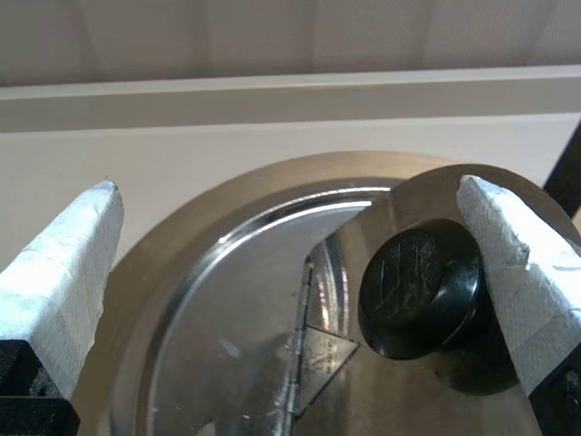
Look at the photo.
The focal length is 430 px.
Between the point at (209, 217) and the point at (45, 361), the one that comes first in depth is the point at (45, 361).
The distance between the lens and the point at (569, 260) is ten centimetres.
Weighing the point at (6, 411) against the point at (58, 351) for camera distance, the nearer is the point at (6, 411).
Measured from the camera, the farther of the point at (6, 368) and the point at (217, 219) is the point at (217, 219).
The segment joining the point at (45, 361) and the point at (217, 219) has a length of fifteen centimetres.
